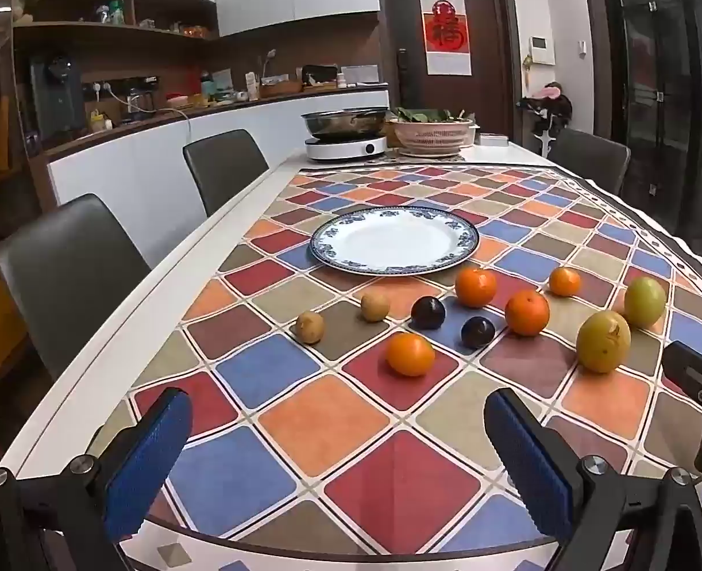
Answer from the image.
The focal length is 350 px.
For this image, determine the depth of point [218, 240]. In meters, please. Digits only. 0.53
Which of point [137, 111] and point [481, 69] is at the front, depth-wise? point [137, 111]
Give me the range from the camera to point [473, 149]. In meters, please. Digits only. 1.07
is the camera less than 2m away from point [155, 106]
Answer yes or no. yes
distance camera point [370, 510]
In meters, please. Digits only. 0.17
Estimate how far from the lens point [548, 98] is. In meters, please. Digits only. 1.80
Using depth, how far is point [473, 149] from point [481, 69]? In meters, please. Digits only. 1.62
